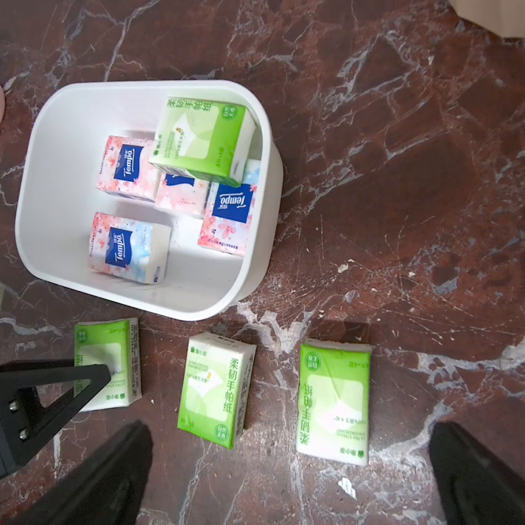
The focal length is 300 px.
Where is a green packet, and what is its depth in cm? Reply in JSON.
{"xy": [333, 398], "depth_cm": 20.9}
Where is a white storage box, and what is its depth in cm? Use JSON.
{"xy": [91, 112], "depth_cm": 28.7}
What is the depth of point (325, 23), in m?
0.262
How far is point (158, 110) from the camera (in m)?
0.267
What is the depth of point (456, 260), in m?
0.218
